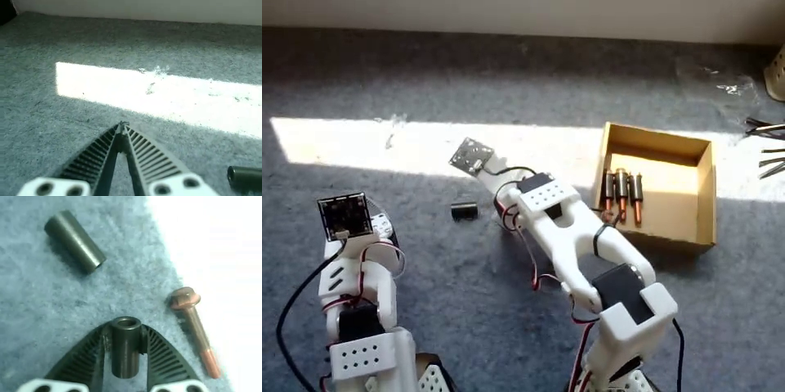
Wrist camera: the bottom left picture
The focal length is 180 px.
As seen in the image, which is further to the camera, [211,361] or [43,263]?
[211,361]

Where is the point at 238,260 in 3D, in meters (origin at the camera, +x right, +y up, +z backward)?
(0.074, 0.024, -0.133)

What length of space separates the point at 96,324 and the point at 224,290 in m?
0.095

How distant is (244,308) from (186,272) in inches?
2.17

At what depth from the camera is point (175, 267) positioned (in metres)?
0.127

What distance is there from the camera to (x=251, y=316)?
0.467 ft

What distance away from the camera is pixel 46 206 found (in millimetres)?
109

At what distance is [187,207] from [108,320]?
9.1cm

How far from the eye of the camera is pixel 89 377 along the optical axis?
0.079 m

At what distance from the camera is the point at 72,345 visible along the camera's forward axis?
12.6 cm

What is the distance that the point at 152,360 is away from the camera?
0.299ft

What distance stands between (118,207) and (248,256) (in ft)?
0.321

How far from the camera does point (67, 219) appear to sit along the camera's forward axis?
0.099 metres

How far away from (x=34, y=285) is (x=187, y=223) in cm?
10.6

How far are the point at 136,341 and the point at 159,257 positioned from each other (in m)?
0.057

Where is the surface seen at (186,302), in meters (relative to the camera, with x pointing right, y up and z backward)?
(0.032, -0.005, -0.116)

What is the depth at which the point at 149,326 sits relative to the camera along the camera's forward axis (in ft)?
0.430

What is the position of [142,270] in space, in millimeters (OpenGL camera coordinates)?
(4, 16, -124)

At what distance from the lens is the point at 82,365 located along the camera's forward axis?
0.283 ft

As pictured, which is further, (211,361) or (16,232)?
(211,361)
